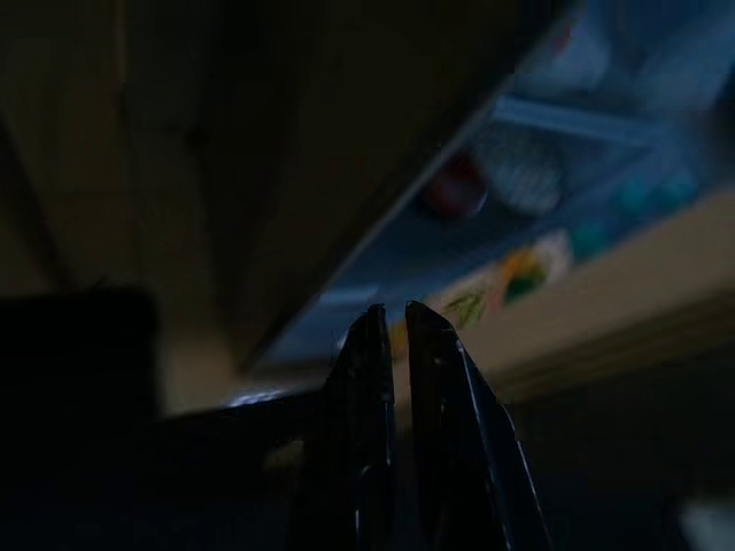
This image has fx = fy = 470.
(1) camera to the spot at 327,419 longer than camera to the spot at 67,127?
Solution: no
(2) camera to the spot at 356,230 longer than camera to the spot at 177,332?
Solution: no
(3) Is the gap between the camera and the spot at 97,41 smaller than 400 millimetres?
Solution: no
